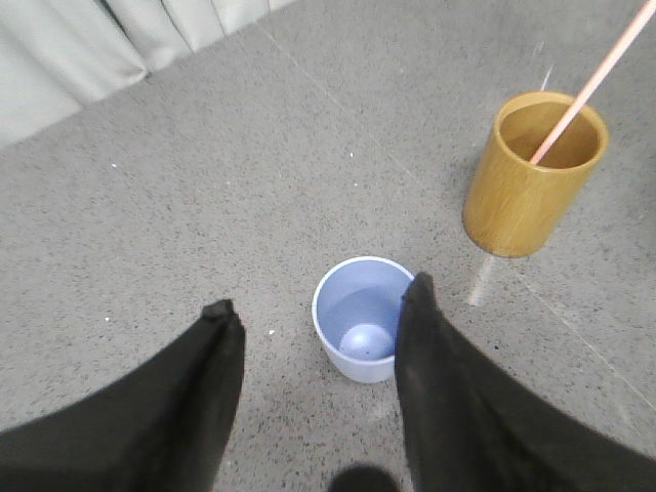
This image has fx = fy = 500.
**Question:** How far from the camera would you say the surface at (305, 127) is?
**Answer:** 56.8 cm

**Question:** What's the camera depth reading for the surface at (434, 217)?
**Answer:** 49.7 cm

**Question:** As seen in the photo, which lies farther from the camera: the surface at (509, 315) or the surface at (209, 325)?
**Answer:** the surface at (509, 315)

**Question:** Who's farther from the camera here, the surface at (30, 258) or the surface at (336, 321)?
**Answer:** the surface at (30, 258)

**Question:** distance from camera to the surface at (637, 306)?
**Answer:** 43.8 cm

